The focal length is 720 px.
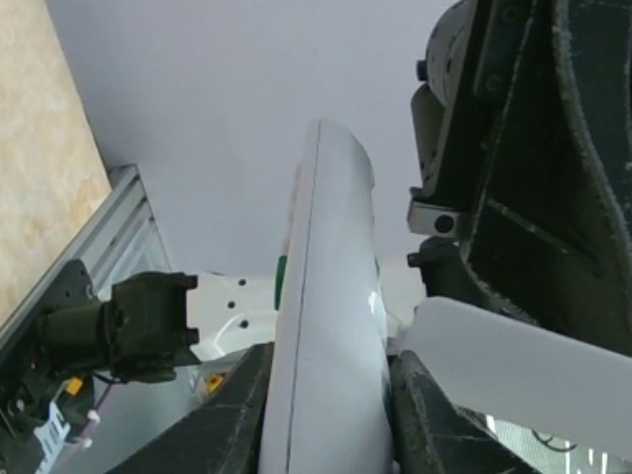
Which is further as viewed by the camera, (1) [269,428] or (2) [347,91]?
(2) [347,91]

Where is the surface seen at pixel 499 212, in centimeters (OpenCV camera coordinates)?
(5.2, -0.7, 20.4)

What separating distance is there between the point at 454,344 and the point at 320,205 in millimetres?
41

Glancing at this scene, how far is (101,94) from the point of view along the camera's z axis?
85.1 cm

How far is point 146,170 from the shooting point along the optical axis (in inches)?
35.24

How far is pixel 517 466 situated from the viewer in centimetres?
8.7

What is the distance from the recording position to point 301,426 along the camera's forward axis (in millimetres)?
96

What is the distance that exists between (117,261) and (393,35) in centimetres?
39.9

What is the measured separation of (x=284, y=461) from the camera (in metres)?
0.093

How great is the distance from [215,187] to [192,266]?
0.125 m

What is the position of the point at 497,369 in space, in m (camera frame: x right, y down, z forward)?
(0.038, 0.028, 0.148)

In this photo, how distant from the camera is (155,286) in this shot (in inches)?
22.95

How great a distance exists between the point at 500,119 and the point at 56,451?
563 mm

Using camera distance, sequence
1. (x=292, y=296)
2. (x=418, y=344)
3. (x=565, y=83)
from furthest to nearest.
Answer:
(x=565, y=83) → (x=418, y=344) → (x=292, y=296)

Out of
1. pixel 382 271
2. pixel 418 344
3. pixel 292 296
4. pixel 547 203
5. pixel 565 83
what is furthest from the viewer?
pixel 382 271

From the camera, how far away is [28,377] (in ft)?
1.969

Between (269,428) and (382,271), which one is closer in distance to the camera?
(269,428)

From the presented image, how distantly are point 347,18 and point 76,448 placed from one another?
1.713 ft

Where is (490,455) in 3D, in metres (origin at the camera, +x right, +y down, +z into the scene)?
(0.022, 0.028, 0.090)

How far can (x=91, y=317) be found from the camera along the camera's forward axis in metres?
0.615

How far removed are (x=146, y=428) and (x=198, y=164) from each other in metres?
0.321

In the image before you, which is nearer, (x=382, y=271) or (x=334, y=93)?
(x=382, y=271)

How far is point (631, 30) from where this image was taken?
6.93 inches
